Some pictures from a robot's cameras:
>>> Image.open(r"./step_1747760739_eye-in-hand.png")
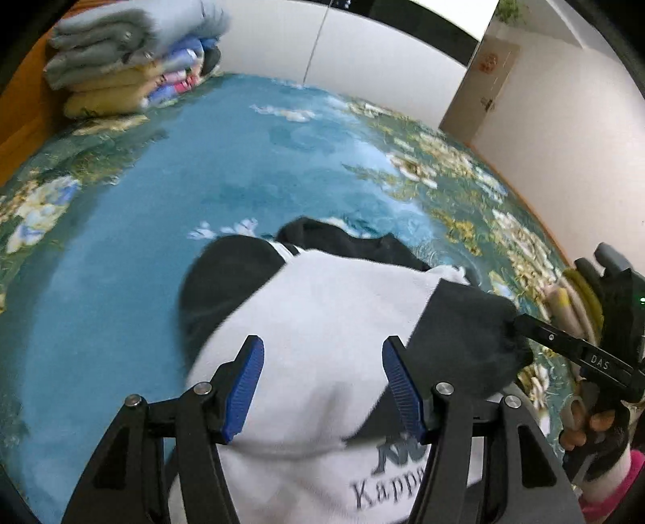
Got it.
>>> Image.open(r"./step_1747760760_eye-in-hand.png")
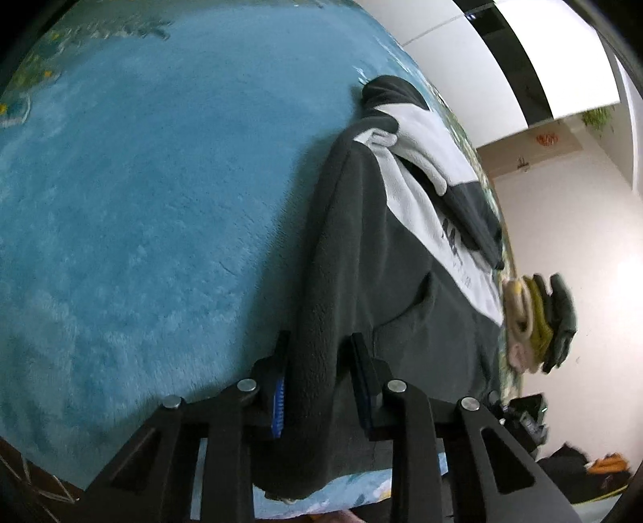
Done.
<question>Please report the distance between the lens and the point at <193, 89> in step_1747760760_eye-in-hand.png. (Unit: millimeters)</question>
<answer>105 mm.</answer>
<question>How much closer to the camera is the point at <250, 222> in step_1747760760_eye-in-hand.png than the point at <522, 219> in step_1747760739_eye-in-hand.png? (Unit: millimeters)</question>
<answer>565 mm.</answer>
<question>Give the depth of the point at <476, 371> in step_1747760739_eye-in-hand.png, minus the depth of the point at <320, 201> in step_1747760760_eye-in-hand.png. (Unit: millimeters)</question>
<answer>41 mm.</answer>
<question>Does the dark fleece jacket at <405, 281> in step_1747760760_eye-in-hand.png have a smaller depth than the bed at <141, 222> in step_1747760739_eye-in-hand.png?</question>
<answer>Yes.</answer>
